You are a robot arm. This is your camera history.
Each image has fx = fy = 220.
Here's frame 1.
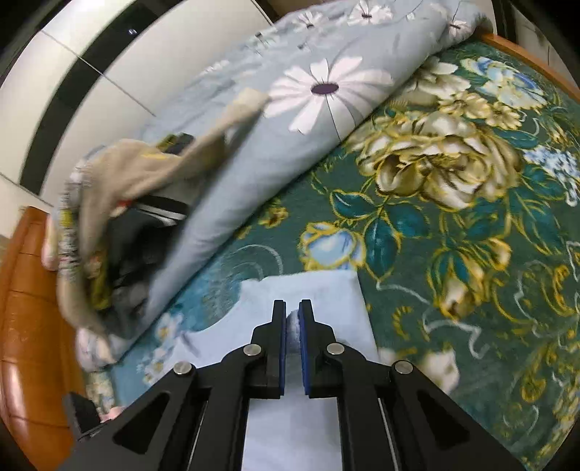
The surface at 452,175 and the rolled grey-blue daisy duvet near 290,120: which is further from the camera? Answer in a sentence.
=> Depth comparison of the surface at 452,175 and the rolled grey-blue daisy duvet near 290,120: the farther is the rolled grey-blue daisy duvet near 290,120.
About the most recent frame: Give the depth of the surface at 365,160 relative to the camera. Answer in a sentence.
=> Measured from the camera, the surface at 365,160 is 28.9 cm away.
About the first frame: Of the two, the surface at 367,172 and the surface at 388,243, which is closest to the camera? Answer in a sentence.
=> The surface at 367,172 and the surface at 388,243 differ in depth, and the closer of them is the surface at 388,243.
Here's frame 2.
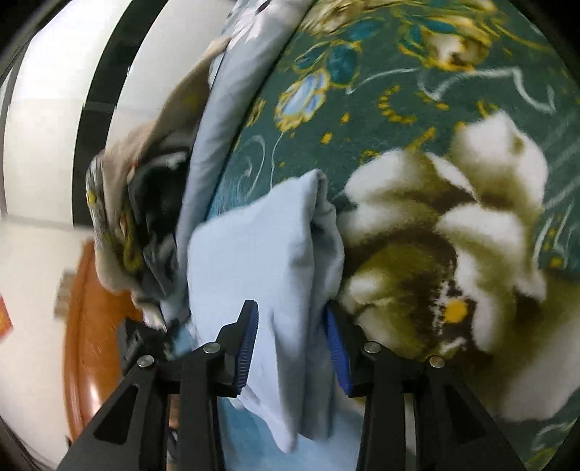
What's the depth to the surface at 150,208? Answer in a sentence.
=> The distance from the camera to the surface at 150,208 comes out to 33.9 cm.
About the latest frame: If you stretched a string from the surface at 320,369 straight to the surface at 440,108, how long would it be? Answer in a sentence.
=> Measured point to point, the surface at 320,369 and the surface at 440,108 are 15.4 cm apart.
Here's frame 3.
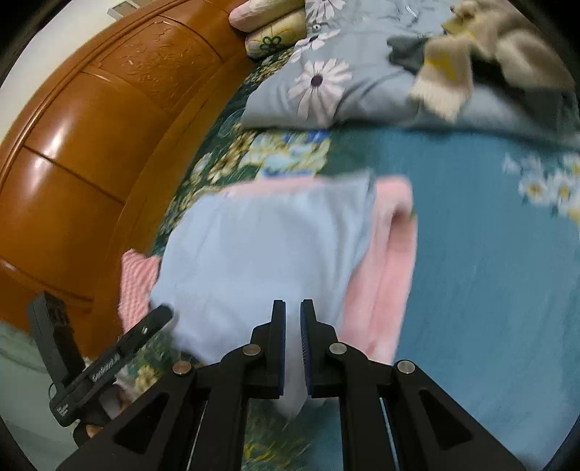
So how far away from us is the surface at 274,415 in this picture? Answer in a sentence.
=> Measured from the camera, the surface at 274,415 is 21.2 cm away.
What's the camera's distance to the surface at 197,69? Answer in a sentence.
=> The z-distance from the camera to the surface at 197,69 is 53.0 cm.
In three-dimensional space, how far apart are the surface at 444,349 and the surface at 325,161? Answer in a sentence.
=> The direct distance between the surface at 444,349 and the surface at 325,161 works out to 29.4 cm.
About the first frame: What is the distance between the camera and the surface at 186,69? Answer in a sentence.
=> The camera depth at the surface at 186,69 is 101.4 cm.
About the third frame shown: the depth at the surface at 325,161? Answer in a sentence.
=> The surface at 325,161 lies at roughly 31.8 cm from the camera.
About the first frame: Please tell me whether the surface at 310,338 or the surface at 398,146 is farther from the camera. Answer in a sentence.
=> Given the surface at 310,338 and the surface at 398,146, the farther one from the lens is the surface at 398,146.
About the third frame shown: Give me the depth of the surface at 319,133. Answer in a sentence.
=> From the lens, the surface at 319,133 is about 34.6 cm away.
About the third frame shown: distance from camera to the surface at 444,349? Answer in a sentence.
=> Judging by eye, the surface at 444,349 is 15.2 cm from the camera.
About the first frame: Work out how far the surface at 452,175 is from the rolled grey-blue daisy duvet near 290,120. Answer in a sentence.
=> The actual distance between the surface at 452,175 and the rolled grey-blue daisy duvet near 290,120 is close to 26.2 cm.
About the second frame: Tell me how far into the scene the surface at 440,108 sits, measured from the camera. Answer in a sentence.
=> The depth of the surface at 440,108 is 7.4 cm.
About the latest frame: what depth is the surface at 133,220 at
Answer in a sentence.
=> The range from the camera to the surface at 133,220 is 48.2 cm.
